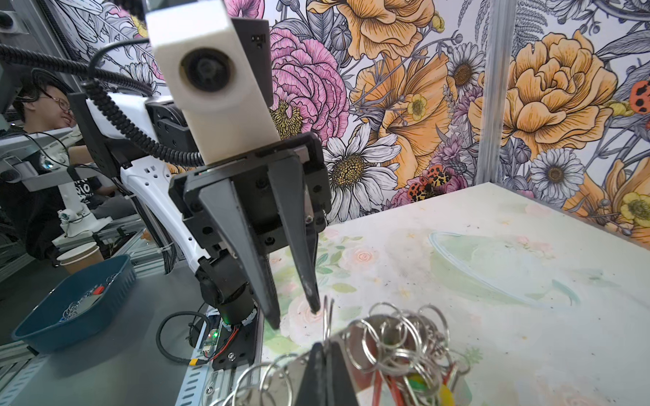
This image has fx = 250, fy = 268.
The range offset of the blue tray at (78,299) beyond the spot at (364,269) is 9.7cm.
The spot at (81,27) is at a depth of 55.5cm.
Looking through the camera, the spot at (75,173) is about 60.7cm away.
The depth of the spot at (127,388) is 39.8cm.
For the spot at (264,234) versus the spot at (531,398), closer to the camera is the spot at (264,234).
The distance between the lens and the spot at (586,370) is 29.5cm.
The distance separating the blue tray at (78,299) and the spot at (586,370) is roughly 103.8cm.
